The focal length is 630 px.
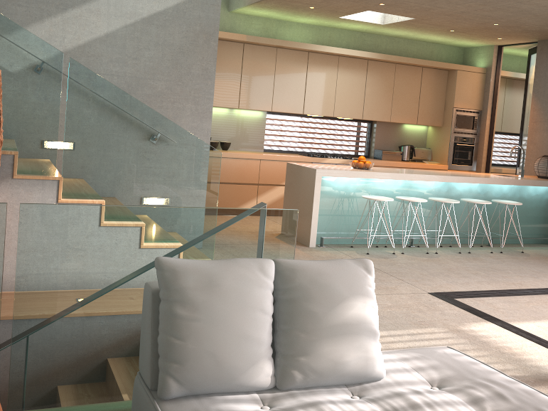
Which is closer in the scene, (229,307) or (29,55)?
(229,307)

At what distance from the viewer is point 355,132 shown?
34.4 ft

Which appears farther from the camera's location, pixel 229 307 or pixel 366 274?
pixel 366 274

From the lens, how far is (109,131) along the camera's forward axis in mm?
4847

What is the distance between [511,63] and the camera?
1140cm

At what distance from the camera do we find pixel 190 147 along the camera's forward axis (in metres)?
5.13

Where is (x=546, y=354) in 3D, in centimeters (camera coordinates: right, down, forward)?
(184, 100, 436)

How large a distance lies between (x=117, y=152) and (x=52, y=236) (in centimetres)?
222

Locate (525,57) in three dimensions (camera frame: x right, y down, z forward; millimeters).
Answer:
(4655, -2740, 11488)

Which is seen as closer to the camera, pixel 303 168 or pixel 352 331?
pixel 352 331

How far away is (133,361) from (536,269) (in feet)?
18.0

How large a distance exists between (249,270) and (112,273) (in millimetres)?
781

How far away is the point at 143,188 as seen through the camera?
5.03 meters

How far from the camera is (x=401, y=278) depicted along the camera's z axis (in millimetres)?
6156

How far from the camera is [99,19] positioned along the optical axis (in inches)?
233

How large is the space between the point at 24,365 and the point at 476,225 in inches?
267

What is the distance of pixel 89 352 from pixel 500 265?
5441 mm

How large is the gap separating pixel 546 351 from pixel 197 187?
2.86 m

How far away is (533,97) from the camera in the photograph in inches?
375

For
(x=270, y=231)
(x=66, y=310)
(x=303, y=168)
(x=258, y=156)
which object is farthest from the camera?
(x=258, y=156)

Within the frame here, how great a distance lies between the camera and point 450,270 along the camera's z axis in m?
6.69

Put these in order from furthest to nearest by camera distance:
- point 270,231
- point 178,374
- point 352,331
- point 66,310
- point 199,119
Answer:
point 199,119 > point 270,231 > point 66,310 > point 352,331 > point 178,374

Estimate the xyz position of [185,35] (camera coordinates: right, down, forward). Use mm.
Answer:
(-906, -1727, 6278)
